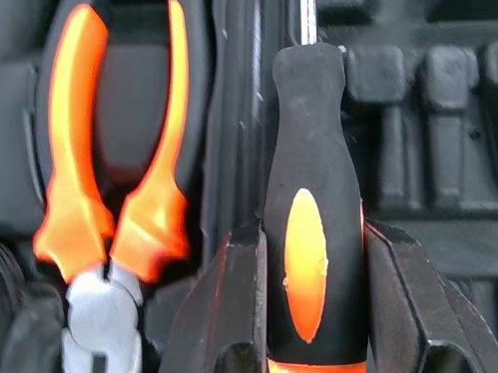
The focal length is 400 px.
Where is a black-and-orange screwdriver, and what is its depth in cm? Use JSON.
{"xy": [312, 271], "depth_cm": 7.6}
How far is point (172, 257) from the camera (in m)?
0.11
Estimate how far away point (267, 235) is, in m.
0.08
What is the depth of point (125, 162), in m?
0.12
